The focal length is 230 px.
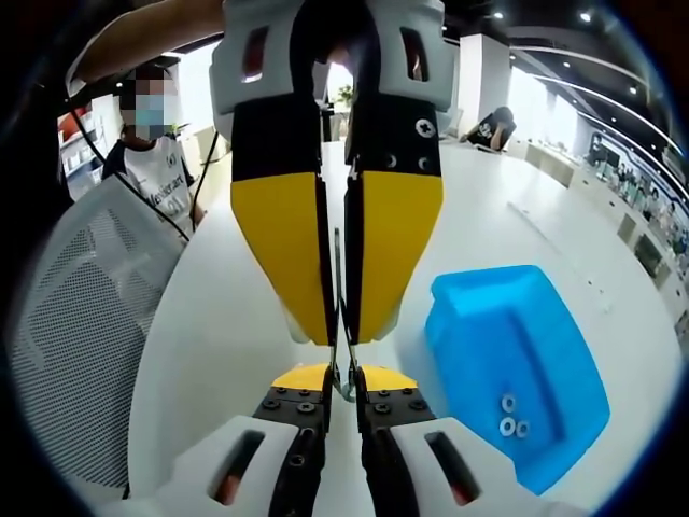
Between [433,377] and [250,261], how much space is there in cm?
21.9

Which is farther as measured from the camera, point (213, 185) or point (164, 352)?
point (213, 185)

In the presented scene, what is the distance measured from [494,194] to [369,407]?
0.489 metres

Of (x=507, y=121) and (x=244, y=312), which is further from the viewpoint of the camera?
(x=507, y=121)

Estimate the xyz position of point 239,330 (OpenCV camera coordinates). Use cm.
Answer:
(-9.4, 5.8, 17.7)

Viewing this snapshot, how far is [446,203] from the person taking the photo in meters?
0.349

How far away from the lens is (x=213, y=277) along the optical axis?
0.737 ft

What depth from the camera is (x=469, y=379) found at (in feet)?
0.348

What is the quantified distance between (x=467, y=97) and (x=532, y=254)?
417.2cm

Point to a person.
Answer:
(152, 162)

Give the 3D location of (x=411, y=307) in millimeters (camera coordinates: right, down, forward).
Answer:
(59, 40, 197)

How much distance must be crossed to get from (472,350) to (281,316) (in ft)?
0.544

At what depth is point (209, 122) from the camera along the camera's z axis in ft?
10.060

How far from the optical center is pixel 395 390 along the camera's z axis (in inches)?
3.11

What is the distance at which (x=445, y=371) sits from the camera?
0.455 feet

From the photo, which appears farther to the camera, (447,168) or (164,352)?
(447,168)

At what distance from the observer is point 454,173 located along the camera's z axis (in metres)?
0.466

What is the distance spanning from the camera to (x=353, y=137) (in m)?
0.050
